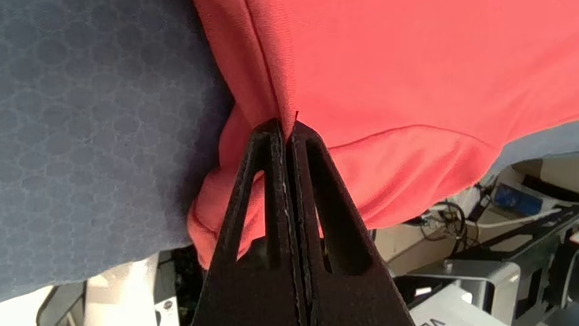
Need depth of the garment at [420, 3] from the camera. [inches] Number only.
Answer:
6.8
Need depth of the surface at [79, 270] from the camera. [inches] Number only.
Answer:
6.2
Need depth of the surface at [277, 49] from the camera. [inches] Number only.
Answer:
4.5
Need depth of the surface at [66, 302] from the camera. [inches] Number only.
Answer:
20.2
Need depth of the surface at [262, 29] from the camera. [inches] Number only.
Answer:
4.3
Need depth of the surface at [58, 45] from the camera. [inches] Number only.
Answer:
4.0
